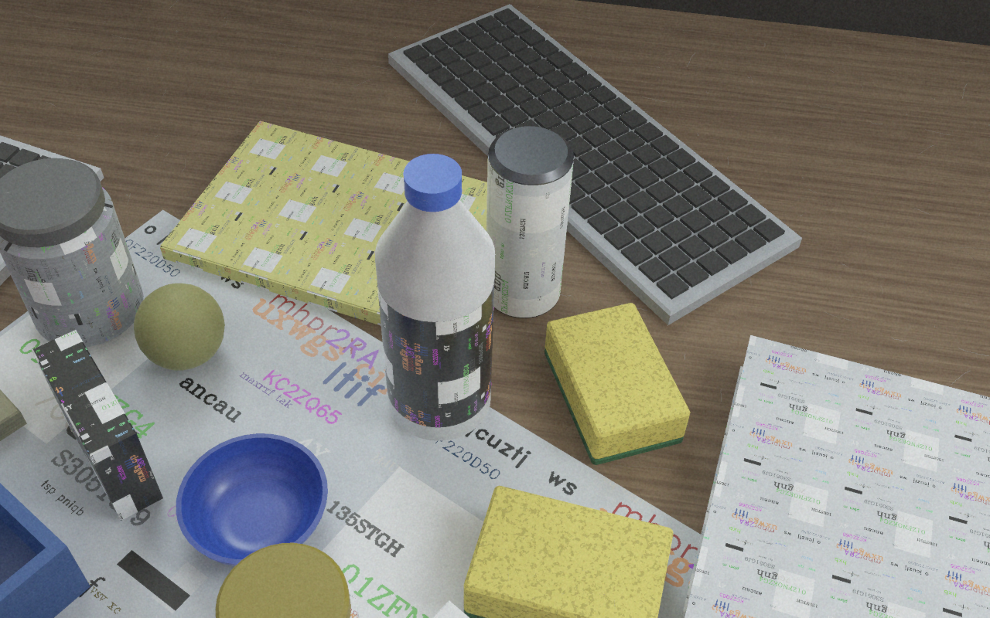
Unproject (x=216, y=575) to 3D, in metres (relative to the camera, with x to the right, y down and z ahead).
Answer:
(-0.160, 0.153, 0.623)

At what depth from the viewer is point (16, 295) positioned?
75.8 centimetres

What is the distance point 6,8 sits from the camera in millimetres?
978

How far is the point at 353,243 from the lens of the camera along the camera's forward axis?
0.777 metres

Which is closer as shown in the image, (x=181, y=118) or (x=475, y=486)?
(x=475, y=486)

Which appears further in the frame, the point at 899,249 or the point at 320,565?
the point at 899,249

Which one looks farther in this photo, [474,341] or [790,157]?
[790,157]

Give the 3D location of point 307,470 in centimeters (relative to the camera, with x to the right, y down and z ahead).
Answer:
(-11.2, 9.6, 64.9)

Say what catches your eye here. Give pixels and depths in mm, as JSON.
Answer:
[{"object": "bottle", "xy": [436, 305], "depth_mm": 585}, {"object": "sponge", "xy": [564, 561], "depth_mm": 592}]

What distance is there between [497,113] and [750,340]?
0.298 metres

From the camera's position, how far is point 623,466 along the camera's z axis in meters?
0.678

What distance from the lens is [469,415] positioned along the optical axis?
2.218 feet

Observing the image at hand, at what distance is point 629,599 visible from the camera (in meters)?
0.578

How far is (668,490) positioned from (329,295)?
0.863 feet

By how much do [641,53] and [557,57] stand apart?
8.4cm

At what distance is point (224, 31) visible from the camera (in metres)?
0.963

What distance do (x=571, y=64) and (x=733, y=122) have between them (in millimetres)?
143

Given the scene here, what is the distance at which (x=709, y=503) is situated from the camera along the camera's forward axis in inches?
25.94
